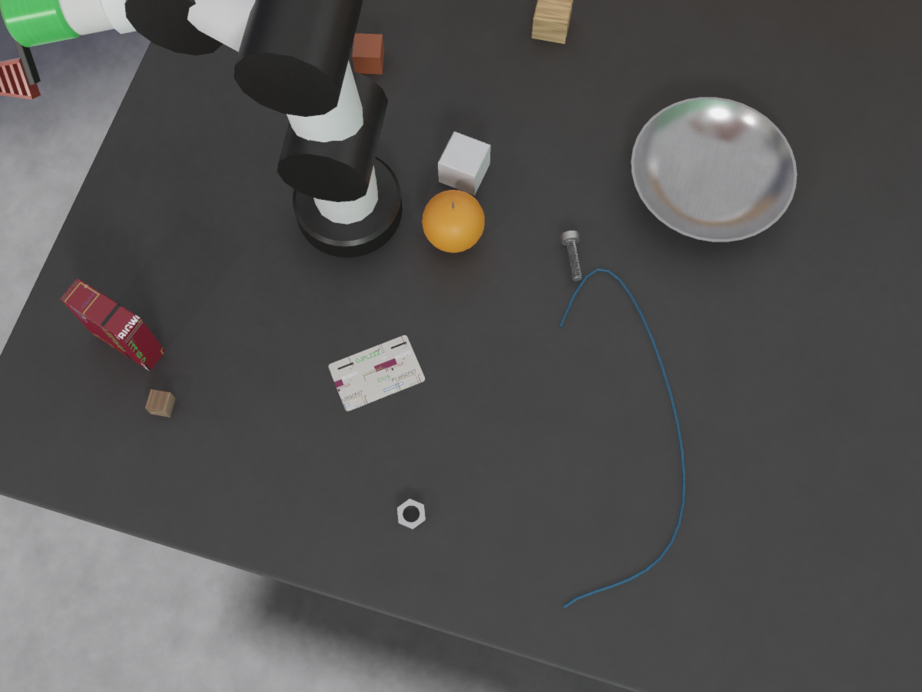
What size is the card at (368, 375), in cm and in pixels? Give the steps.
Physical span ≈ 8.5 cm
Opposite edges: (337, 388), (415, 357)
Apparent span = √((415 − 337)² + (388 − 357)²) = 84 px
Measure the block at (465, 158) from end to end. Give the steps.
Physical span ≈ 5.5 cm
Opposite edges: (454, 187), (473, 138)
Apparent span = √((473 − 454)² + (187 − 138)²) = 53 px
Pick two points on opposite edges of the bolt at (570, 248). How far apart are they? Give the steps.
Physical span ≈ 5.1 cm
Opposite edges: (569, 231), (572, 279)
Apparent span = √((572 − 569)² + (279 − 231)²) = 48 px
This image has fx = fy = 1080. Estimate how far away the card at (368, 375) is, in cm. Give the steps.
Distance from the camera = focal length × physical span / apparent span = 1080 × 8.5 / 84 = 109.3 cm
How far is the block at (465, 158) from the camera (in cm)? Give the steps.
Distance from the camera = focal length × physical span / apparent span = 1080 × 5.5 / 53 = 112.1 cm
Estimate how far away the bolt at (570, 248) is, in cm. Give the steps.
Distance from the camera = focal length × physical span / apparent span = 1080 × 5.1 / 48 = 114.8 cm
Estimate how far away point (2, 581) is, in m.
1.727
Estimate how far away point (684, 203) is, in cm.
115.2
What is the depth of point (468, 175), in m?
1.126
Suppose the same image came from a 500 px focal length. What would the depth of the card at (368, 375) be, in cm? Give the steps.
Distance from the camera = focal length × physical span / apparent span = 500 × 8.5 / 84 = 50.6 cm
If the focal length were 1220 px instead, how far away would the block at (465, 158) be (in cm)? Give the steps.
Distance from the camera = focal length × physical span / apparent span = 1220 × 5.5 / 53 = 126.6 cm
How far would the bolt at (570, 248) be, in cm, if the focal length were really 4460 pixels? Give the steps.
Distance from the camera = focal length × physical span / apparent span = 4460 × 5.1 / 48 = 473.9 cm
